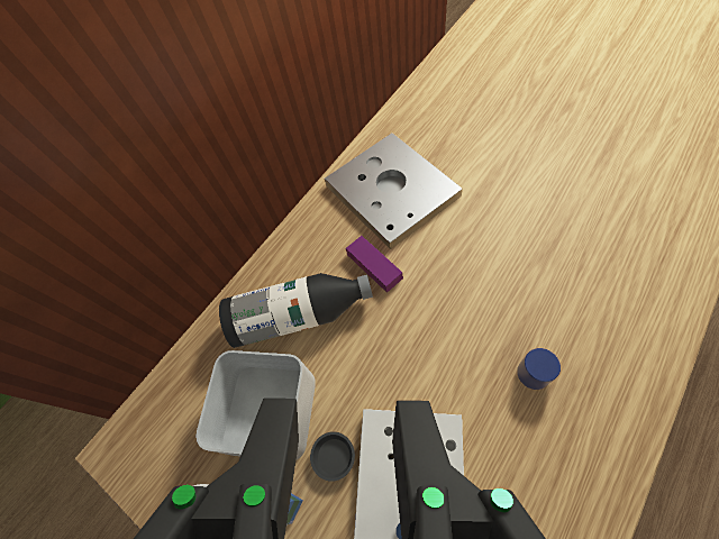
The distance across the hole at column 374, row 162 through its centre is 2.4 cm.
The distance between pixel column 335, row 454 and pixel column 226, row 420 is 13.9 cm.
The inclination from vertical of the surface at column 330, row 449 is 90 degrees.
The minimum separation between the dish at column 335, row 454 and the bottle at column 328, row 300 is 12.6 cm.
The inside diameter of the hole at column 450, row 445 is 1.2 cm.
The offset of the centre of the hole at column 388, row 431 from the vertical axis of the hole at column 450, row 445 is 6.8 cm.
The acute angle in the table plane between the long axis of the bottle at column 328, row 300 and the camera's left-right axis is 13 degrees.
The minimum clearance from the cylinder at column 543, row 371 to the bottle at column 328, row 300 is 19.0 cm.
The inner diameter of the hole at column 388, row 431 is 1.0 cm.
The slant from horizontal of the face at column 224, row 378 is 90 degrees.
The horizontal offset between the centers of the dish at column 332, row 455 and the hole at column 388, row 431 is 6.8 cm.
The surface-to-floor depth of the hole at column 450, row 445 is 1.5 cm.
